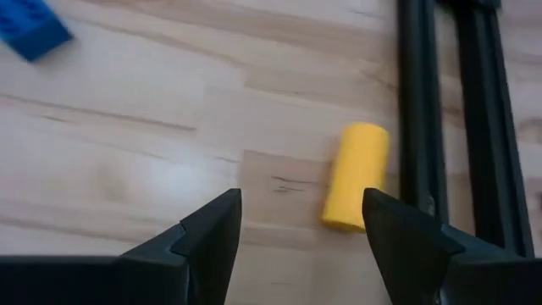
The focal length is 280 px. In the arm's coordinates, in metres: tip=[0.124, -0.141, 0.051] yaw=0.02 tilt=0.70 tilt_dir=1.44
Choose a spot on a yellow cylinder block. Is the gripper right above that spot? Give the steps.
Yellow cylinder block: at (356, 176)
Spot straight below the gripper: (279, 217)
Error right in the image ≈ 0.039 m
Error up in the image ≈ 0.020 m
Image right, in the arm's axes = (cos(yaw), sin(yaw)) = (cos(0.02), sin(0.02)) = (1.000, 0.020)
Image up, in the arm's axes = (-sin(yaw), cos(yaw)) = (-0.020, 1.000)
Move = error right × image right + error up × image up = 0.039 × (1.000, 0.020) + 0.020 × (-0.020, 1.000) = (0.039, 0.021) m
New position = tip + move = (0.124, -0.141) + (0.039, 0.021) = (0.163, -0.120) m
Length of the move = √(0.039² + 0.021²) = 0.044 m
Lined up (within 0.02 m)? 0.044 ≥ 0.02, so no
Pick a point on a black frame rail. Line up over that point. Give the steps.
Black frame rail: at (423, 101)
Spot straight below the gripper: (279, 217)
Error right in the image ≈ 0.099 m
Error up in the image ≈ 0.079 m
Image right, in the arm's axes = (cos(yaw), sin(yaw)) = (cos(0.02), sin(0.02)) = (1.000, 0.020)
Image up, in the arm's axes = (-sin(yaw), cos(yaw)) = (-0.020, 1.000)
Move = error right × image right + error up × image up = 0.099 × (1.000, 0.020) + 0.079 × (-0.020, 1.000) = (0.097, 0.081) m
New position = tip + move = (0.124, -0.141) + (0.097, 0.081) = (0.221, -0.060) m
Length of the move = √(0.097² + 0.081²) = 0.126 m
Lined up before the move (within 0.02 m)? 0.126 ≥ 0.02, so no
